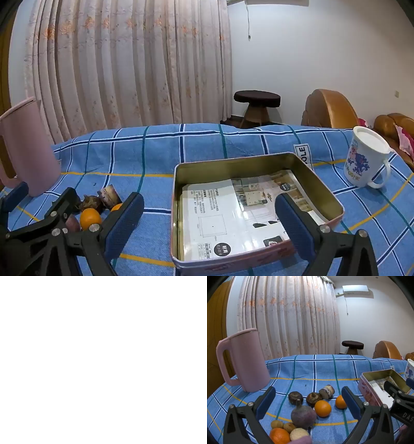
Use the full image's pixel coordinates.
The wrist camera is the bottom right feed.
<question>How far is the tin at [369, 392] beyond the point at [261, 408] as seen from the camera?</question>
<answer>9.1 centimetres.</answer>
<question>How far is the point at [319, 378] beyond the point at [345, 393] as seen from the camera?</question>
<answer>18.2 centimetres.</answer>
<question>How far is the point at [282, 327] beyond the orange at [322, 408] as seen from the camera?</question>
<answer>78.5 centimetres.</answer>
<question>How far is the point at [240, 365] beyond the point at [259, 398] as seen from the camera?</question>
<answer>11.3 centimetres.</answer>
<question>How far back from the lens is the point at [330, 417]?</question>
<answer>14.5 centimetres.</answer>
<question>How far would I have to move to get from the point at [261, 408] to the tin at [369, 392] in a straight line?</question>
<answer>23.0 centimetres.</answer>
